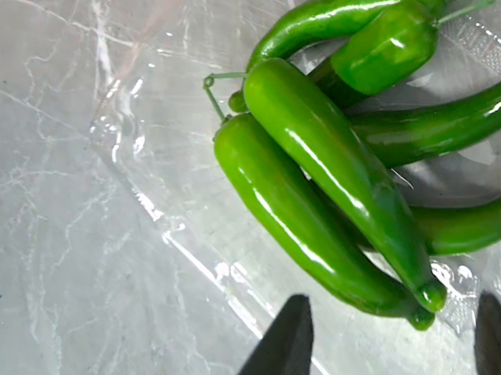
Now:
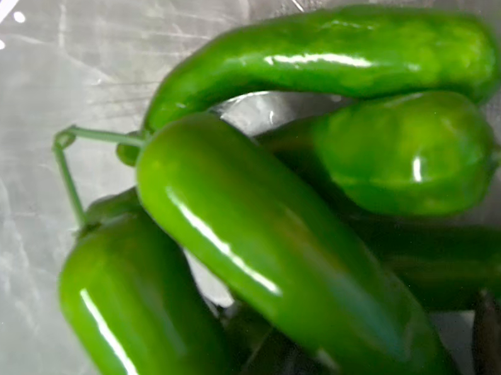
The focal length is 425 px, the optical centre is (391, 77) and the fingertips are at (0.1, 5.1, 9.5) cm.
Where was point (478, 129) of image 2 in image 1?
[422, 12]
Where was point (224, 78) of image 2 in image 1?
[288, 36]
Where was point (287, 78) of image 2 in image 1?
[323, 27]
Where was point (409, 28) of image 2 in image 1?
out of view
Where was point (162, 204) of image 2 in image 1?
[255, 104]
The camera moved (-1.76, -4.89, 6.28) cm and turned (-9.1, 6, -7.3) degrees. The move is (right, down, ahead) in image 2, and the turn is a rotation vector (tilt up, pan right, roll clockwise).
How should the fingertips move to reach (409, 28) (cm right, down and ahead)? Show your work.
In image 1: out of view, so can't triangulate
Depth ~ 9.8 cm
Right of the camera = (x - centre x) * depth / focal length = (409 - 391) * 9.8 / 425 = 0.4 cm
Down from the camera = (y - centre y) * depth / focal length = (28 - 77) * 9.8 / 425 = -1.1 cm
From the fingertips = (right, down, depth) - fingertips = (0.4, -1.1, 9.8) - (0.1, 5.1, 9.5) = (0.3, -6.2, 0.3) cm
If I closed now, would that point be between the fingertips? no
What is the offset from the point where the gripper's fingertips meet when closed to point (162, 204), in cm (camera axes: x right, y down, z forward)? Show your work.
In image 1: (255, 104)
Lens distortion: small
With the camera's turn undone = (255, 104) rotated by (9.1, -6, 7.3) degrees = (205, 15)
Parallax in y = 15 - 204 = -189 px
Pixels from centre = 15 - 77 = -62 px
Depth = (focal length * move down - pixels from centre * move ahead) / parallax = (425 * (-4.89) - (-62) * 6.28) / (-189) = (-2078.25 - (-389.36)) / (-189) = -1688.89 / (-189) = 8.9 cm
Right of the camera ~ -4.8 cm
Down from the camera ~ 2.5 cm
From the fingertips = (right, down, depth) - fingertips = (-4.8, 2.5, 8.9) - (0.1, 5.1, 9.5) = (-4.9, -2.6, -0.6) cm
If I closed now, would that point be between the fingertips? no
